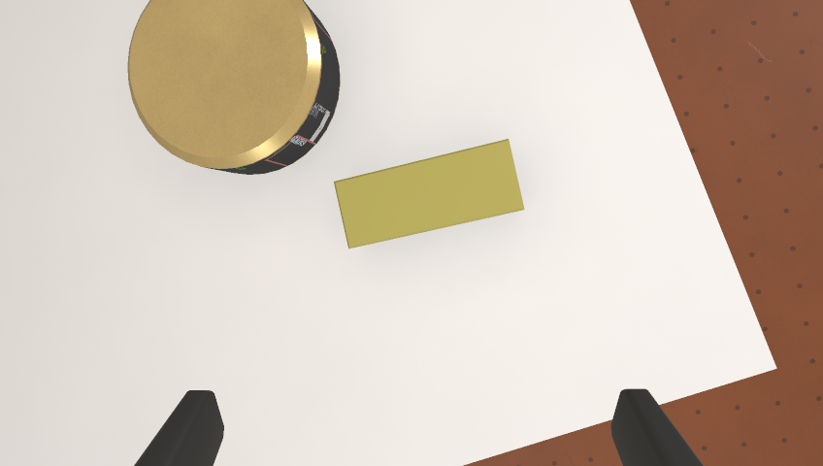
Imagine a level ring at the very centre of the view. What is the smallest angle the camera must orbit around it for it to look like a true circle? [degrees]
8°

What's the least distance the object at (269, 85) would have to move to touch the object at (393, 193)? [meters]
0.022m

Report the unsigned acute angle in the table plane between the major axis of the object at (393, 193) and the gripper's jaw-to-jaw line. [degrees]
12°

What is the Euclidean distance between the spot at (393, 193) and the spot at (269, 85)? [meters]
0.065m

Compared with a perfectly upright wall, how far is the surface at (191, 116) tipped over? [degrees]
90°

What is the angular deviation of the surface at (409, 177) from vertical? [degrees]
90°

